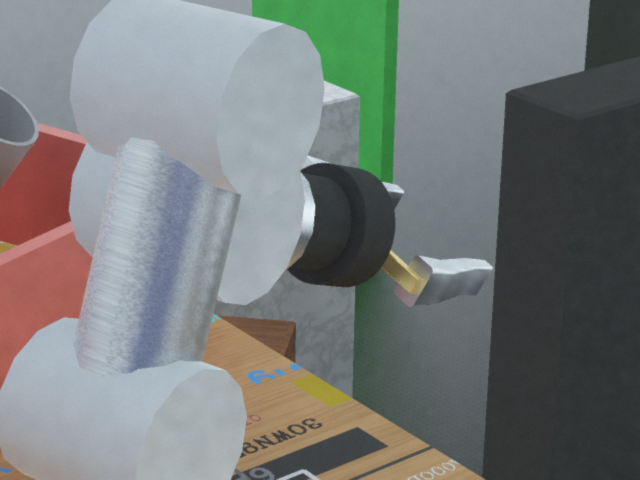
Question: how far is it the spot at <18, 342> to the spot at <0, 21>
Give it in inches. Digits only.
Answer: 167.9

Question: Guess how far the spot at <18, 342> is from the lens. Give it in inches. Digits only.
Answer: 42.8

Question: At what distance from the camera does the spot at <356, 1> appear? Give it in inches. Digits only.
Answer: 139.0

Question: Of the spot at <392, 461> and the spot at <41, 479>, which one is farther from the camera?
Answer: spot at <392, 461>

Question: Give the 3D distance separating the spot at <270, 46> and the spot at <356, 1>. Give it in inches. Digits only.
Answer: 106.6

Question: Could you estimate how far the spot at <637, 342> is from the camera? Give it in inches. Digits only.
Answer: 72.4

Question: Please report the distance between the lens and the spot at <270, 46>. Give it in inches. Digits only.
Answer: 33.7

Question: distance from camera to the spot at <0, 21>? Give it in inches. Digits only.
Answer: 205.4

